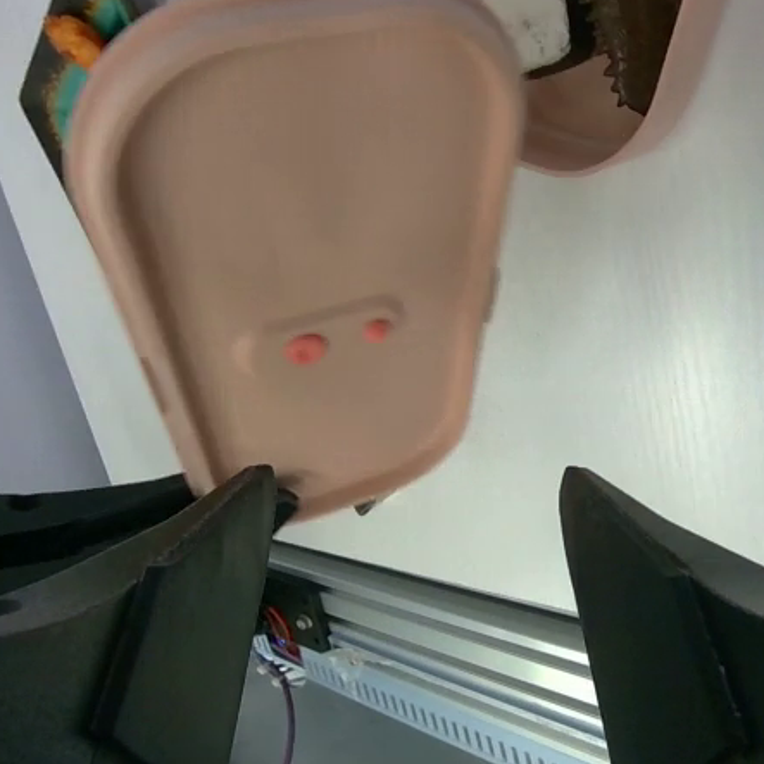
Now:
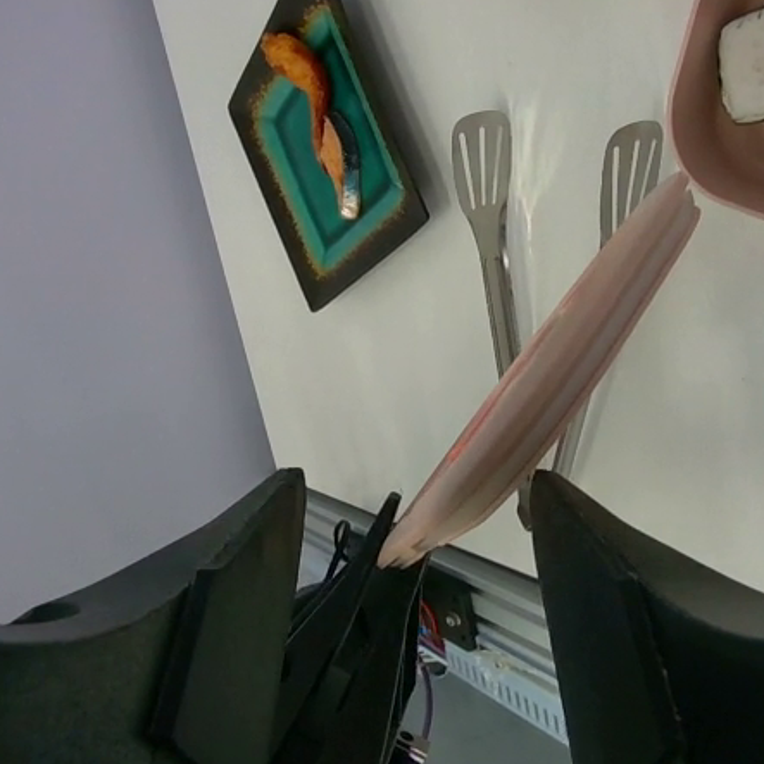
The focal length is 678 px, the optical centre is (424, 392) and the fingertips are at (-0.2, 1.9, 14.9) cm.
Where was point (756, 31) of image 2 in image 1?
out of view
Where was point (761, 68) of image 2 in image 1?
[512, 24]
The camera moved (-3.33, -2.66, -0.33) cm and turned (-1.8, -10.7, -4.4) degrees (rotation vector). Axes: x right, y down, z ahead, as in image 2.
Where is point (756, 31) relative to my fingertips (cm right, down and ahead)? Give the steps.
Same point in image 1: out of view, so can't triangulate
Estimated depth: about 25.4 cm
Right of the camera: about 12.6 cm
Down from the camera: about -13.7 cm
From the fingertips = (right, down, depth) - fingertips = (12.6, -13.7, 25.4) - (-0.2, 1.9, 14.9) = (12.8, -15.6, 10.5) cm
If I closed now, would that point be between the fingertips? no
